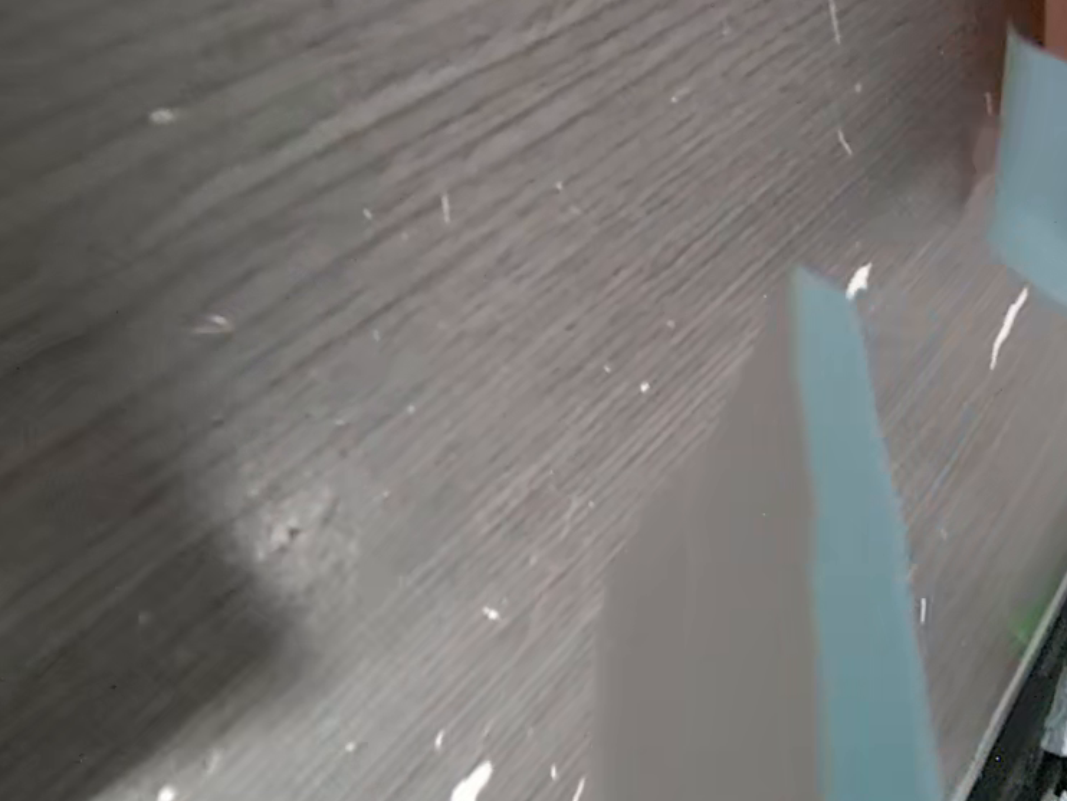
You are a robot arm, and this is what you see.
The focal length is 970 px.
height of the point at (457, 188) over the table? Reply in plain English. It's 0.0 in up.
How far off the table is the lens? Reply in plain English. The camera is at 3.9 in.
